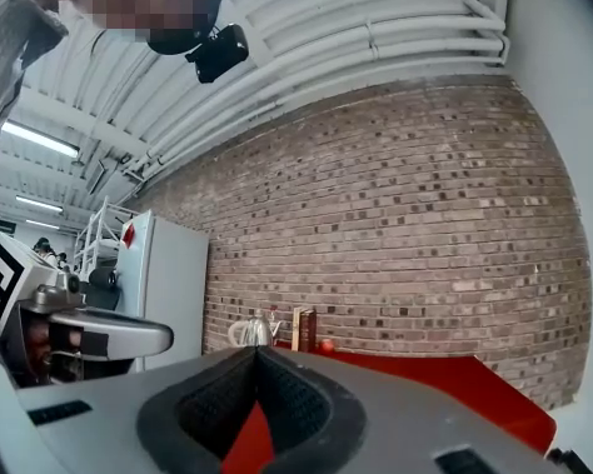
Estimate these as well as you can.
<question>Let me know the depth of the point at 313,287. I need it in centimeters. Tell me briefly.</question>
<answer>The depth of the point at 313,287 is 108.6 centimeters.</answer>
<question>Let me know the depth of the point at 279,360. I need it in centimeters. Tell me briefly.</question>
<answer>The depth of the point at 279,360 is 8.1 centimeters.</answer>
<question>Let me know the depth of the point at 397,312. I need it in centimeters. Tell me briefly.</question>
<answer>The depth of the point at 397,312 is 89.1 centimeters.</answer>
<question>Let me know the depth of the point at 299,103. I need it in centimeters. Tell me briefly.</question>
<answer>The depth of the point at 299,103 is 144.2 centimeters.</answer>
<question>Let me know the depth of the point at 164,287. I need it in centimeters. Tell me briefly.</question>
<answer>The depth of the point at 164,287 is 99.1 centimeters.</answer>
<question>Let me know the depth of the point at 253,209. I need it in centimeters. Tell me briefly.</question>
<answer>The depth of the point at 253,209 is 139.2 centimeters.</answer>
